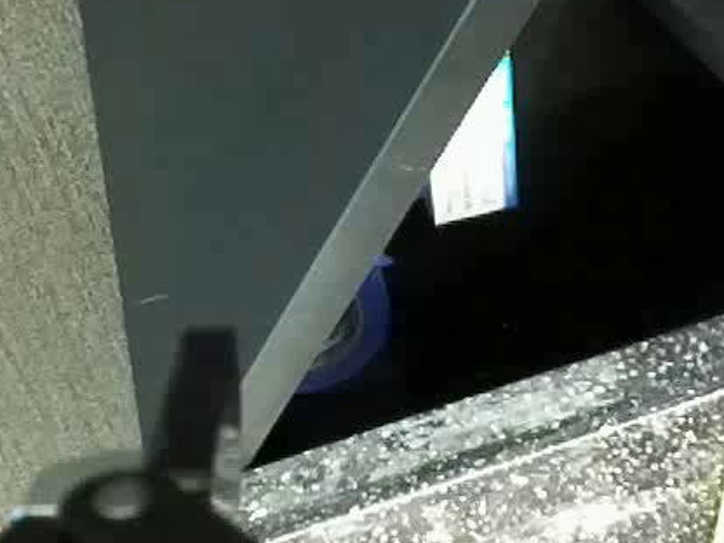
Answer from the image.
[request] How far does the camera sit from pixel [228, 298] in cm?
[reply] 49.0 cm
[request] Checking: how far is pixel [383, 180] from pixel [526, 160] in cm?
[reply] 37.6 cm
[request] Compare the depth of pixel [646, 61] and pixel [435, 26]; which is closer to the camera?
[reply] pixel [435, 26]
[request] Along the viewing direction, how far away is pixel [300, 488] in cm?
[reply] 37.8 cm
